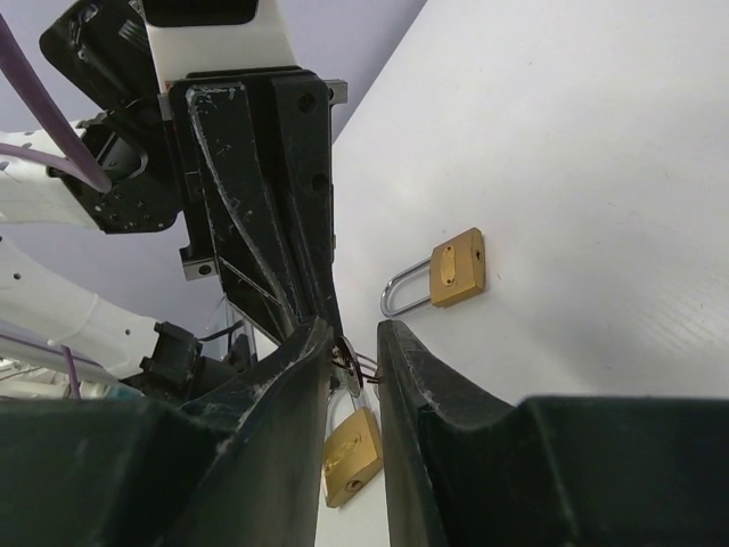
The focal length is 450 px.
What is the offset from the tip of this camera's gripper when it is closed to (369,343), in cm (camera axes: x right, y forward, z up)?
(1.0, 27.4, -5.1)

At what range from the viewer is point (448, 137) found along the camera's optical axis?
1.555 ft

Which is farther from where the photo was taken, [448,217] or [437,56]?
[437,56]

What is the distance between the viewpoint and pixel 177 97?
171 millimetres

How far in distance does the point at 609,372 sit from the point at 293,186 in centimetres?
19.3

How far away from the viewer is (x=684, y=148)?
260 mm

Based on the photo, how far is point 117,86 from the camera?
23.2 centimetres

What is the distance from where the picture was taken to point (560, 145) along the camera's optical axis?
33.9cm

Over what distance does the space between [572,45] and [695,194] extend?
20.3cm

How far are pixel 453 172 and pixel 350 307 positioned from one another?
0.175 meters

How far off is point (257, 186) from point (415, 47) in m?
0.581

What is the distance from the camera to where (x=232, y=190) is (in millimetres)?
172

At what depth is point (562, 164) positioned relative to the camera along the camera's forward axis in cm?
32.9

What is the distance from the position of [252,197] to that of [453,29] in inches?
20.54

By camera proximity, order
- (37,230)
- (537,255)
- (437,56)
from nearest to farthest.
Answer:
(537,255) → (437,56) → (37,230)

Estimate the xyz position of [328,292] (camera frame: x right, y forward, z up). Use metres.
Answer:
(-0.013, 0.177, -0.009)

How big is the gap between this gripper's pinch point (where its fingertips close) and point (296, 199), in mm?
60

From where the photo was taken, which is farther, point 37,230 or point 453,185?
point 37,230

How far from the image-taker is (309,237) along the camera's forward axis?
17.9 cm

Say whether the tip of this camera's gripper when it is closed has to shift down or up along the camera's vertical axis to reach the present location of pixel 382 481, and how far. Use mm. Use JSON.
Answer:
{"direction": "down", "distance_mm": 141}

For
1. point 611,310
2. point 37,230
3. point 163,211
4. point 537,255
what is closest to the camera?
point 611,310

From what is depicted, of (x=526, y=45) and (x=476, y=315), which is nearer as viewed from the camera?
(x=476, y=315)

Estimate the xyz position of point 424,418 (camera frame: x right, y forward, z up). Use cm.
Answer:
(0.9, 6.6, -2.2)

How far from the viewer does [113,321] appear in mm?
502

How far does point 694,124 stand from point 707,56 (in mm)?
51

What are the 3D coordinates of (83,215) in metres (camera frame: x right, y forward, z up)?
(-0.188, 0.299, 0.037)

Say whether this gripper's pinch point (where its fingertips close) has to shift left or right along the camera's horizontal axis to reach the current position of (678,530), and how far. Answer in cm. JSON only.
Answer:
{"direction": "right", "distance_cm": 2.2}
